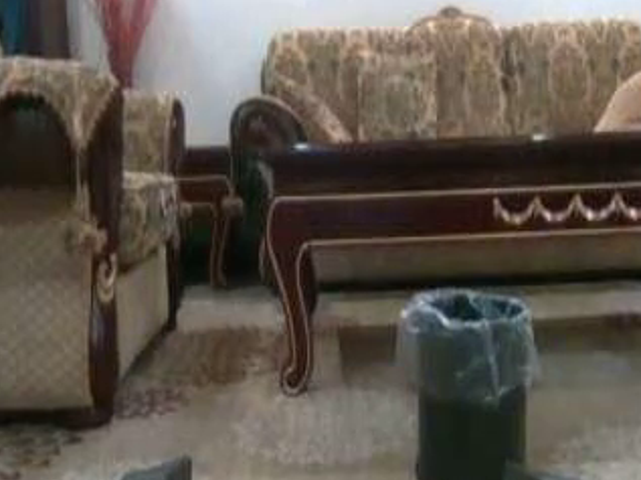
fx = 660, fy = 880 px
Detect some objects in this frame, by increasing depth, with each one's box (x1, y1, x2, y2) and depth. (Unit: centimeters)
- beige cushion: [119, 172, 178, 269]; 186.7 cm
- wooden side table: [178, 146, 243, 288]; 290.1 cm
- beige cushion: [358, 53, 437, 142]; 325.6 cm

